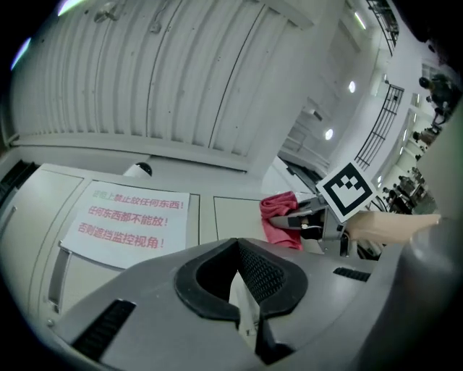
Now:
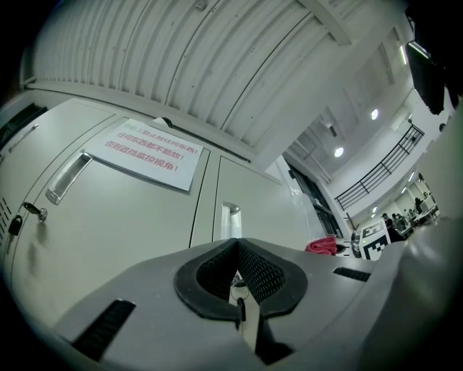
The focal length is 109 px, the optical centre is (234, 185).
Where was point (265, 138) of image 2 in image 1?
[255, 144]
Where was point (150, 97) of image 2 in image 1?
[130, 133]
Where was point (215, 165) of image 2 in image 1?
[210, 212]
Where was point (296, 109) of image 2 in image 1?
[279, 107]
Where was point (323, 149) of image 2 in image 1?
[313, 136]
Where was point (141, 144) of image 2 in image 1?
[115, 218]
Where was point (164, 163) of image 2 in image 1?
[146, 240]
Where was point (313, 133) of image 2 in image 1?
[299, 123]
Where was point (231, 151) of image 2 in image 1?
[225, 166]
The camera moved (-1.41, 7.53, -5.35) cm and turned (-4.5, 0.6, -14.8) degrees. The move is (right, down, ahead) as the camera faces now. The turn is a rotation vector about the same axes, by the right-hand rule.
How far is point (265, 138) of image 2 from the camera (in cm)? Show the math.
Match in image 1: (255, 144)
Lens distortion: small
Corrected for the turn = (255, 144) rotated by (4.5, -0.6, 14.8) degrees = (266, 141)
Disparity in y = 141 - 138 = 3 px, too small to triangulate
Depth by eye: about 122.7 cm
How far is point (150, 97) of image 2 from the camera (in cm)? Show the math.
Match in image 1: (130, 133)
Lens distortion: too large to triangulate
Depth by eye: about 86.5 cm
